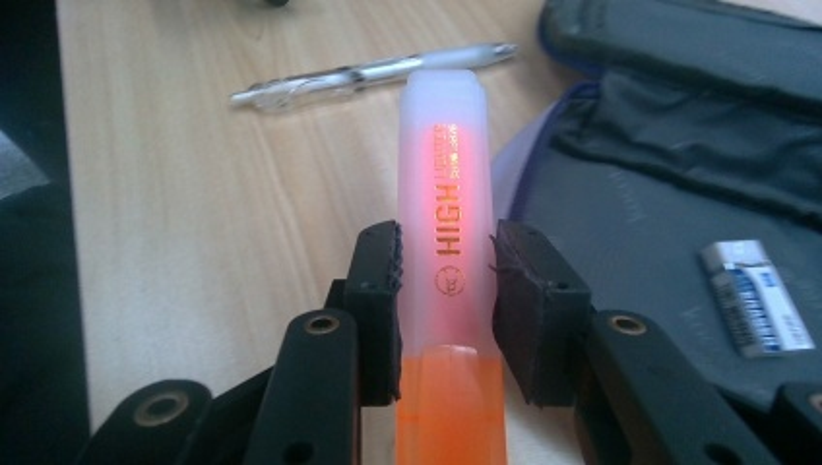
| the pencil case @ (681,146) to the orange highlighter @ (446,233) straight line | 5.9 inches. |
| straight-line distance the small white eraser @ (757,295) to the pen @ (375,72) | 7.3 inches. |
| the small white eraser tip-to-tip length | 1.7 inches. |
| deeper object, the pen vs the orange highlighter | The pen. |
